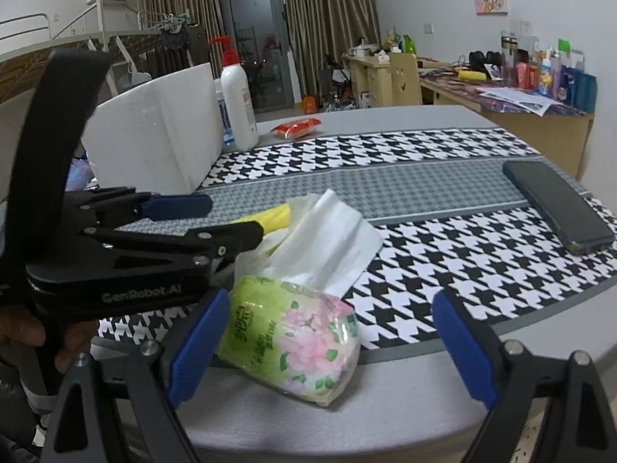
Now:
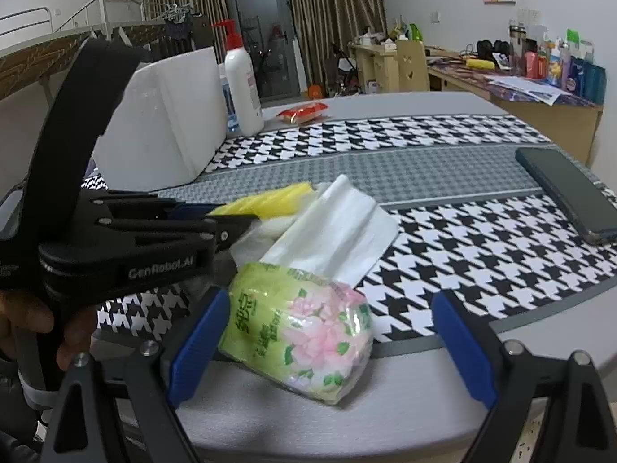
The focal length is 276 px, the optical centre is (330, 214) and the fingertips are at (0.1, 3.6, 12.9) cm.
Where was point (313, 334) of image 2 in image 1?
[305, 343]
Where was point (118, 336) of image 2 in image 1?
[120, 343]
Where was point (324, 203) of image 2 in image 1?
[313, 217]
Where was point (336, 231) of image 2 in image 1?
[325, 245]
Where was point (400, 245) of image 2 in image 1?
[388, 259]
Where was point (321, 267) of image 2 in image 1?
[311, 280]
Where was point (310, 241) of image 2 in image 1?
[301, 255]
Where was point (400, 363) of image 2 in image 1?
[388, 368]
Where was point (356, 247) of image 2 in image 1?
[343, 260]
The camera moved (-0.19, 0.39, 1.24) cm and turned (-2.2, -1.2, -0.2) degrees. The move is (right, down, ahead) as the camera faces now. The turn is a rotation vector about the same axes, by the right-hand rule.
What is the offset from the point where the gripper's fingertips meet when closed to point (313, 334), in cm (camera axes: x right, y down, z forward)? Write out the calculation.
In image 1: (305, 343)
Lens distortion: small
With the camera's turn undone = (305, 343) rotated by (2.2, 1.2, 0.2) degrees = (311, 330)
Parallax in y = 330 - 334 = -4 px, too small to triangulate
Depth by eye: about 11.0 cm
Right of the camera: about -0.7 cm
Down from the camera: about 5.1 cm
Offset = (right, down, depth) - fingertips = (-0.7, 5.1, 11.0) - (0.1, 3.6, 12.9) = (-0.8, 1.5, -1.9) cm
If I closed now, would that point be between the fingertips? yes
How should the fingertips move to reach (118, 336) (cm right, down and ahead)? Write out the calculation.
In image 1: (120, 343)
Lens distortion: large, but it mostly cancels out here
With the camera's turn undone = (120, 343) rotated by (2.2, 1.2, 0.2) degrees = (132, 328)
Parallax in x = 132 - 118 = 14 px
Pixels from centre = 132 - 330 = -198 px
Depth = (focal length * move right - pixels from centre * move ahead) / parallax = (276 * (-0.19) - (-198) * 1.24) / 14 = (-52.44 - (-245.52)) / 14 = 193.08 / 14 = 13.8 cm
Right of the camera: about -15.2 cm
Down from the camera: about 8.6 cm
Offset = (right, down, depth) - fingertips = (-15.2, 8.6, 13.8) - (0.1, 3.6, 12.9) = (-15.3, 5.0, 0.9) cm
If I closed now, would that point be between the fingertips? no
